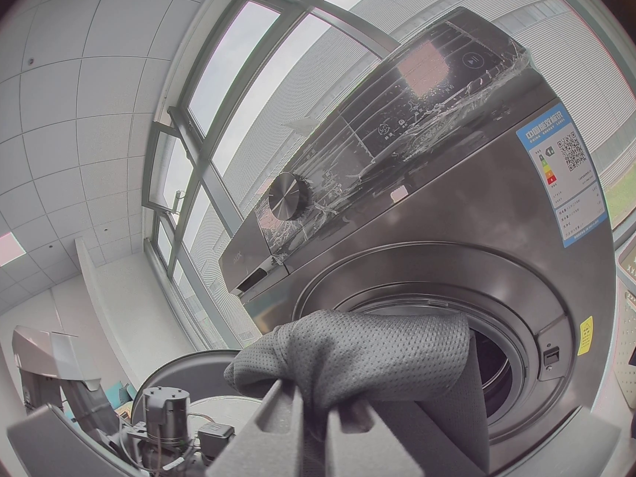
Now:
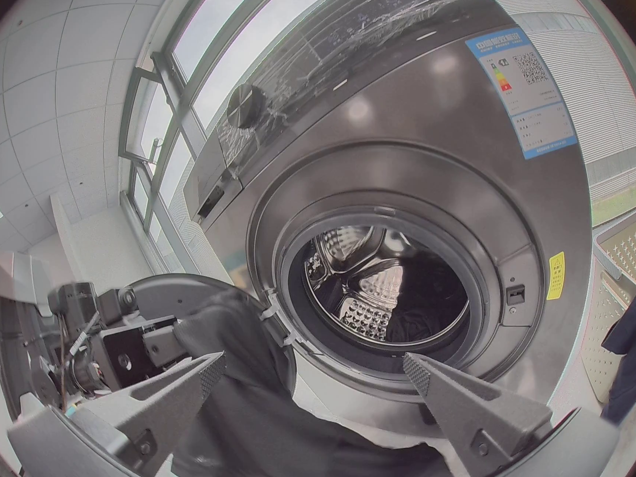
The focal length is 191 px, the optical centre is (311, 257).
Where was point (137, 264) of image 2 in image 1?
[160, 308]
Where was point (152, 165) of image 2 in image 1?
[175, 215]
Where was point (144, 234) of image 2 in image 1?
[167, 280]
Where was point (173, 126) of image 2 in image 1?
[194, 179]
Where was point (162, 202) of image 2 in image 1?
[185, 248]
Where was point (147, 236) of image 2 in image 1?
[170, 281]
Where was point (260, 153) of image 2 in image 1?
[308, 244]
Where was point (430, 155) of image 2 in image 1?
[479, 253]
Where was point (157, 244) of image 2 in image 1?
[179, 287]
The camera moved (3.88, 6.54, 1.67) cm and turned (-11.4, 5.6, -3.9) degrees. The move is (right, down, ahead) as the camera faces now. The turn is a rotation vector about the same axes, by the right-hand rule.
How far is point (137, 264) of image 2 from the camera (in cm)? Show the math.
Match in image 1: (160, 308)
Lens distortion: too large to triangulate
Depth by eye ≈ 271.9 cm
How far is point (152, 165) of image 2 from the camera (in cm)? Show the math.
Match in image 1: (175, 215)
Lens distortion: too large to triangulate
Depth by eye ≈ 184.5 cm
